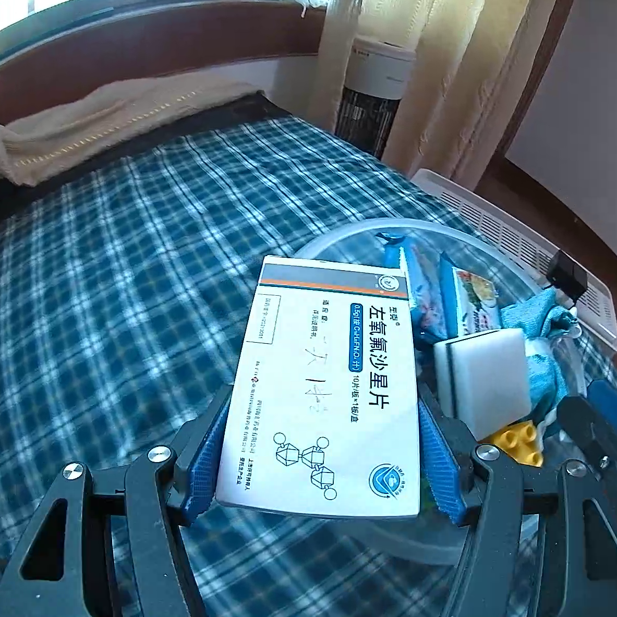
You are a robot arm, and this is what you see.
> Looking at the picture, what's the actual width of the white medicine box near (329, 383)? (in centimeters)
about 6.2 cm
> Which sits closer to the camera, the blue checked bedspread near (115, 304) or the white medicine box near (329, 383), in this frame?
the white medicine box
